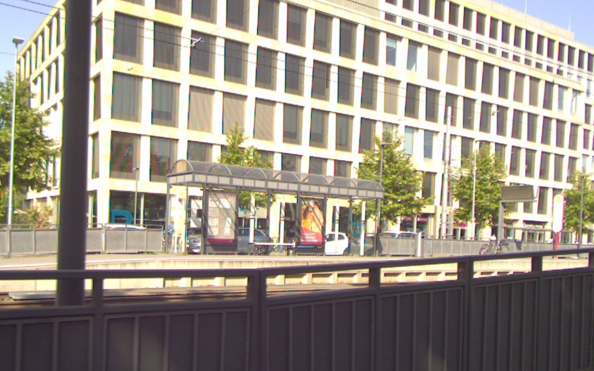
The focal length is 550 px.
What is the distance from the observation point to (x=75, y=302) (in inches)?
380

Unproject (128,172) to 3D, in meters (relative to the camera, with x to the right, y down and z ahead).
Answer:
(-11.21, -0.88, 36.05)

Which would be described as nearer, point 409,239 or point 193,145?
point 409,239

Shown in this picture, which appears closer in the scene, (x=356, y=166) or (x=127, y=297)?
(x=127, y=297)

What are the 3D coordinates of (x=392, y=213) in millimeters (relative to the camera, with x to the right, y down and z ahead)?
(6825, 2014, 41612)

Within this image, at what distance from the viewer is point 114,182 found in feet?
115

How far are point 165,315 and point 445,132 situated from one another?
1696 inches

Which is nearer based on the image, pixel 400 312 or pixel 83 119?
pixel 400 312

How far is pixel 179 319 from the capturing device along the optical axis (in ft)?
18.2

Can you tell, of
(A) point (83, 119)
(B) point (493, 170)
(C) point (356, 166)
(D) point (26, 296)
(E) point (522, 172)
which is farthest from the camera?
(E) point (522, 172)

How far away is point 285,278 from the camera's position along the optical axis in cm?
1584

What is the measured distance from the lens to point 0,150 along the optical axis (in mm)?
23835

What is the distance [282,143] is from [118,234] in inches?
1081

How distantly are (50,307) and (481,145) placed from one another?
44813mm

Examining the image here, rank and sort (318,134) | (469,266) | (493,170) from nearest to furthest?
(469,266), (318,134), (493,170)

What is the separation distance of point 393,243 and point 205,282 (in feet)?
45.6

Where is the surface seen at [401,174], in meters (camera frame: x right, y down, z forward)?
(7.18, -0.69, 40.70)

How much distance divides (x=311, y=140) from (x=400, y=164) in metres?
8.78

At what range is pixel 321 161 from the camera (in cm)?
4673

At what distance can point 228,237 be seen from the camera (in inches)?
775

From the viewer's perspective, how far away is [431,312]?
3.14 meters

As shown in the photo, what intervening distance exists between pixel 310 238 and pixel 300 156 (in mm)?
23418

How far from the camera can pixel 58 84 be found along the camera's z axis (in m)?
2.05
